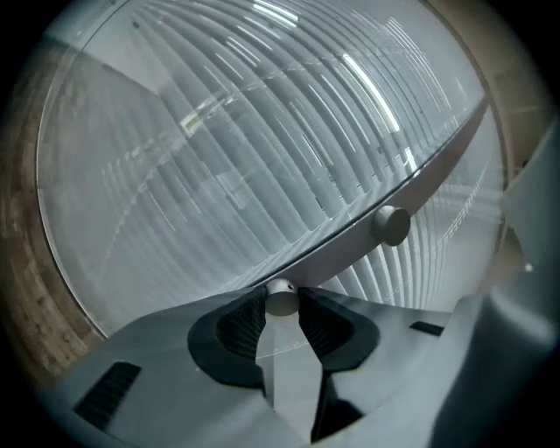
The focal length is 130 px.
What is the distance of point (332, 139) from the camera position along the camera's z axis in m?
0.106

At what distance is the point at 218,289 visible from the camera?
13.4cm

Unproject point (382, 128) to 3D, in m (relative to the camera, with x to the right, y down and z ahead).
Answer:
(0.111, -0.104, 0.103)

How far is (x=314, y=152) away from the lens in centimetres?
10.9

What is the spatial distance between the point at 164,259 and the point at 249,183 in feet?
0.435

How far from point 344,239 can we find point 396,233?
0.132 feet

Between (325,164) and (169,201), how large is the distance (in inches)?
6.11

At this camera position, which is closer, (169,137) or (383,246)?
(169,137)

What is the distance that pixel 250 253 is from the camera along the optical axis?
0.127 meters

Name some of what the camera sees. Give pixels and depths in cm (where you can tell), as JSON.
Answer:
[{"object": "bar", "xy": [430, 171]}, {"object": "small round silver knob", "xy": [282, 297], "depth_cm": 9.5}]

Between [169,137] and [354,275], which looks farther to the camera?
[354,275]

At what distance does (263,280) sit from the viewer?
0.109 metres

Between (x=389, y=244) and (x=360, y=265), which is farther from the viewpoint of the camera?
(x=360, y=265)

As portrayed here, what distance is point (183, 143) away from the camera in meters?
0.096

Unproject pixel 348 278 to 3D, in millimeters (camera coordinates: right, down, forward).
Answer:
(88, 71, 153)

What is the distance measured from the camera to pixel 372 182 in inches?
4.63

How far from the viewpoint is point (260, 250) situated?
127 mm

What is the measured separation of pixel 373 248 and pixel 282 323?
0.526 feet
